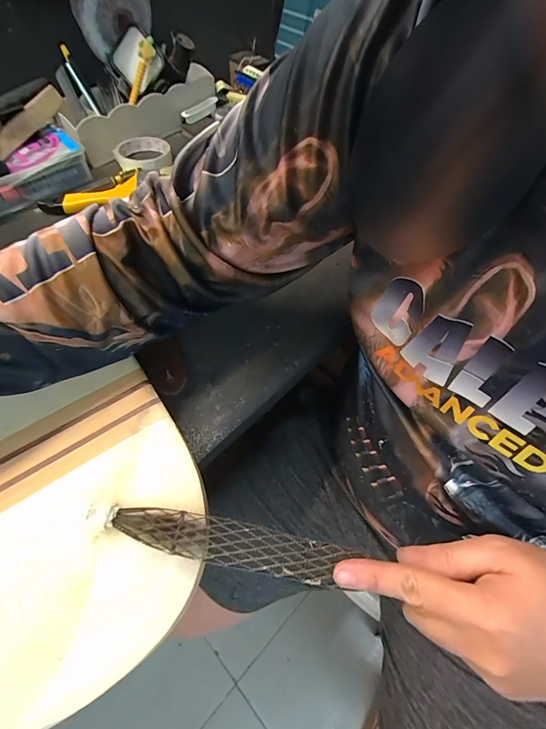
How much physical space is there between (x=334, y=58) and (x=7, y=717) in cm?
39.9

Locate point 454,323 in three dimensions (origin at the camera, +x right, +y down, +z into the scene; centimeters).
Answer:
(11.8, -2.6, 21.1)

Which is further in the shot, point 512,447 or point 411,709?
point 411,709

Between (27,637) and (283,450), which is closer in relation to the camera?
(27,637)

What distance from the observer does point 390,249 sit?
223 millimetres

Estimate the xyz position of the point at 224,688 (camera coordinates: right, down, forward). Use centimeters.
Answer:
(-11.4, 76.5, 76.7)

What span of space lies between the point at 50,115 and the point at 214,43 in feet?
1.039

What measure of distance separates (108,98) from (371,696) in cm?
132.7

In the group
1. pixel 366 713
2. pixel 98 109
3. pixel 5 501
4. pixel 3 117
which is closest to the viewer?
pixel 5 501

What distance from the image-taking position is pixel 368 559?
227 millimetres

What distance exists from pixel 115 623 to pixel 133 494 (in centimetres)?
7.7

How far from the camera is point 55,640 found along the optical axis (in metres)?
0.199

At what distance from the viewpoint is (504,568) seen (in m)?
0.213

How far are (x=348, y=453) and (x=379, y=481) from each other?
0.052 m

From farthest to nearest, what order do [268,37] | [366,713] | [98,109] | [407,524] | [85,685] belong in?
[366,713] > [268,37] > [98,109] > [407,524] > [85,685]

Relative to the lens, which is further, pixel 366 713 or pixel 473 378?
pixel 366 713

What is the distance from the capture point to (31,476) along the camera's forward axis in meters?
0.247

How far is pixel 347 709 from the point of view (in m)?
0.741

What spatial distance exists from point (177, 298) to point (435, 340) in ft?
0.690

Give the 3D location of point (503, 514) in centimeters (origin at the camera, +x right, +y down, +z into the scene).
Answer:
(18.5, 12.0, 26.0)

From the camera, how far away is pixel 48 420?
0.888 ft

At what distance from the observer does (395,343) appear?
258mm

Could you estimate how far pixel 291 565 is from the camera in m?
0.228
